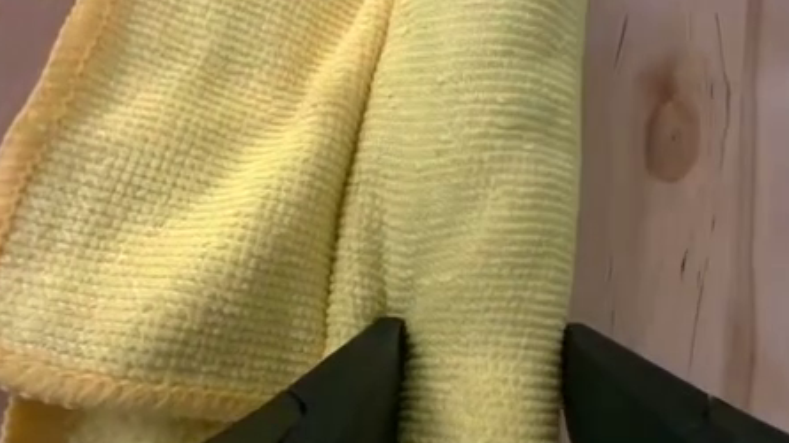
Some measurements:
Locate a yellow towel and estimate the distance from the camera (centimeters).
(483, 282), 9.8 cm

